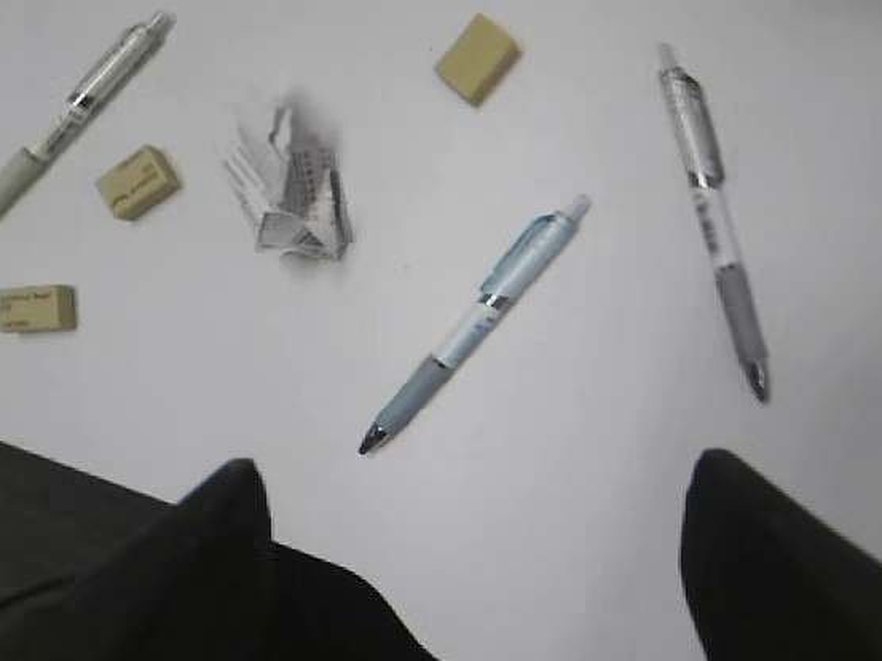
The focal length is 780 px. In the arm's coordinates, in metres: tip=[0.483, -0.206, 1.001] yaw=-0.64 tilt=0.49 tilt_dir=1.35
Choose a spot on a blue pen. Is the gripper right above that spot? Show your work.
Blue pen: at (476, 320)
Going straight down, the gripper lands at: (577, 423)
Offset right in the picture ≈ -0.042 m
Offset up in the picture ≈ 0.043 m
Picture right, in the arm's axes = (cos(yaw), sin(yaw)) = (cos(-0.64), sin(-0.64)) = (0.802, -0.597)
Picture up, in the arm's axes = (-sin(yaw), cos(yaw)) = (0.597, 0.802)
Move = offset right * picture right + offset up * picture up = -0.042 * (0.802, -0.597) + 0.043 * (0.597, 0.802) = (-0.008, 0.060) m
Goal = tip + move = (0.483, -0.206) + (-0.008, 0.060) = (0.475, -0.146) m
Distance to move = sqrt((-0.008)^2 + 0.060^2) = 0.061 m
Lined up (within 0.02 m)? 0.061 >= 0.02, so no
